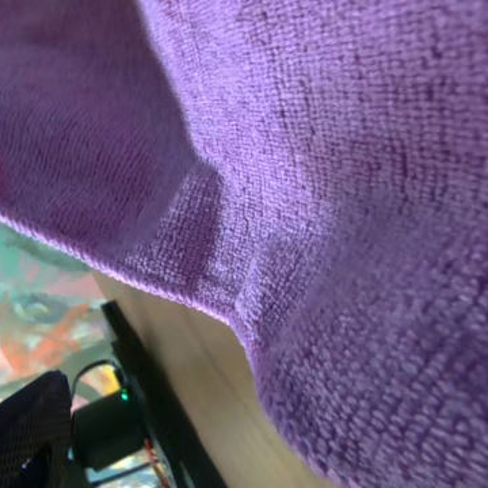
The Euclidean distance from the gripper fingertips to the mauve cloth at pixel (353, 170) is 2.2 in.
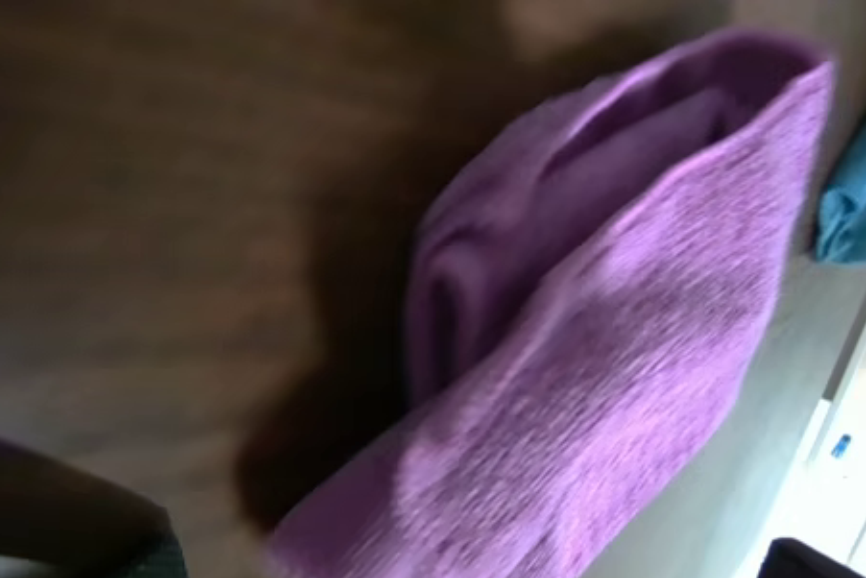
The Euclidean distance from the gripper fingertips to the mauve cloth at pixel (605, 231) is 2.4 in.
